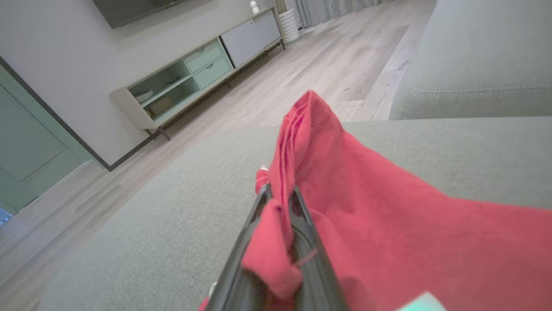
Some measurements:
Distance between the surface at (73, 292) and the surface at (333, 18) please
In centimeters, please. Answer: The vector from the surface at (73, 292) to the surface at (333, 18) has a length of 391.2 cm.
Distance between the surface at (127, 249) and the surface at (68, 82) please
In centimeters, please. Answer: The vector from the surface at (127, 249) to the surface at (68, 82) has a length of 197.1 cm.
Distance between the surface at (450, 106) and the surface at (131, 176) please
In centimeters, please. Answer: The vector from the surface at (450, 106) to the surface at (131, 176) has a length of 183.2 cm.
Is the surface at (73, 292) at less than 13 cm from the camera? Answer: nope
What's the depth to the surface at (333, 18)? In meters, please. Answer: The depth of the surface at (333, 18) is 3.298 m.
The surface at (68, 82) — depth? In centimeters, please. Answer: In this image, the depth of the surface at (68, 82) is roughly 158.0 cm.
